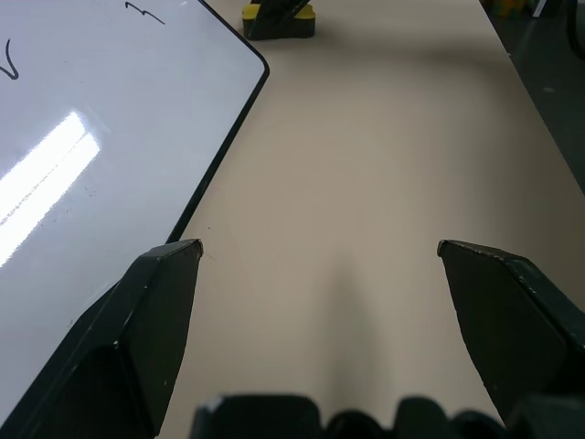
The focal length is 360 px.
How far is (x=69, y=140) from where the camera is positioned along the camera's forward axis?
0.494 ft

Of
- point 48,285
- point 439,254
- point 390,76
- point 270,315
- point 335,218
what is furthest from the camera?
point 390,76

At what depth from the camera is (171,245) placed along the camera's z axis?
94 mm

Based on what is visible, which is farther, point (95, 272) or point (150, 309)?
point (95, 272)

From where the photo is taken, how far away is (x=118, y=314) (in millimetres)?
61

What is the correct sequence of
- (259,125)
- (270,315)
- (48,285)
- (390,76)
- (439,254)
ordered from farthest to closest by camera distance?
(390,76) → (259,125) → (270,315) → (48,285) → (439,254)

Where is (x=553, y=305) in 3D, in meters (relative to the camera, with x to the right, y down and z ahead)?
(0.047, 0.015, 0.063)

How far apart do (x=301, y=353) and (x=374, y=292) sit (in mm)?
43

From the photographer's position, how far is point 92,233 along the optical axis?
0.14 m

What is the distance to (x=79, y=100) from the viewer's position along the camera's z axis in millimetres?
160

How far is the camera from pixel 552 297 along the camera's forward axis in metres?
0.07

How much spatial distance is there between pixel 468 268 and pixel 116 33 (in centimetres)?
20.0

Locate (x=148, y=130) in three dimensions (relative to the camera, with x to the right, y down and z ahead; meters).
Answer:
(-0.070, -0.045, 0.177)

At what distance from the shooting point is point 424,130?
236 mm

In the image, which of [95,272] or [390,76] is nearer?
[95,272]

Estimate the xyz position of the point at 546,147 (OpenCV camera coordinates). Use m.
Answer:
(0.164, -0.048, 0.228)

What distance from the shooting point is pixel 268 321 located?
0.15 m

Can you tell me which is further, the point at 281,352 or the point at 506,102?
the point at 506,102

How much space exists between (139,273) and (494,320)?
0.242 ft

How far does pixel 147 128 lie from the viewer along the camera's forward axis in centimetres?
17.7

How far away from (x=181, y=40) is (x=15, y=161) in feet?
0.40

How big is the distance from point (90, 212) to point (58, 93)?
2.24 inches

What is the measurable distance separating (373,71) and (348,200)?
0.14 meters
